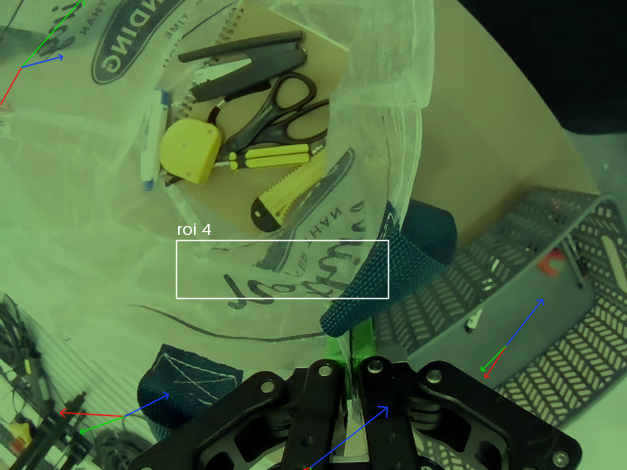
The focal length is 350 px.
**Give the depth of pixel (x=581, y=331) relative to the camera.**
38cm

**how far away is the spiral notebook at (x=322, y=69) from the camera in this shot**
34cm

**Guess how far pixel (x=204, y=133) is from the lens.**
33cm

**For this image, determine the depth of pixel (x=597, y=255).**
32cm

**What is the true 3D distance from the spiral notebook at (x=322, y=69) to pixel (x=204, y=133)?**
14cm

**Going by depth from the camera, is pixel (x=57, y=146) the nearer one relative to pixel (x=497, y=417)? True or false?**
False

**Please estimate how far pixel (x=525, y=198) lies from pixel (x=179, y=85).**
41cm

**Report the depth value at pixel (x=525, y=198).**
35cm

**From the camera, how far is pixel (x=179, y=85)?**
35cm

